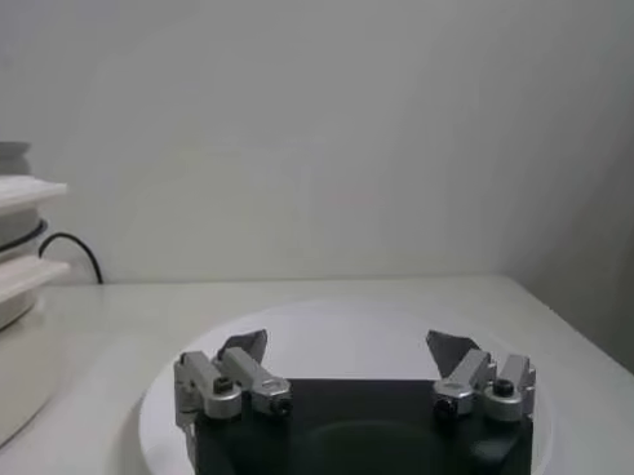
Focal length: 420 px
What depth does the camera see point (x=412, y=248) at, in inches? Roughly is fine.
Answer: around 25in
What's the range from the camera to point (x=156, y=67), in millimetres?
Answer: around 581mm
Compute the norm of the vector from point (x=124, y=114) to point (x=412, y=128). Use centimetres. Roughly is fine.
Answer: around 40cm
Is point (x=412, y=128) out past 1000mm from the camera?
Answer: no
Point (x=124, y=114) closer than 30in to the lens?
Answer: yes
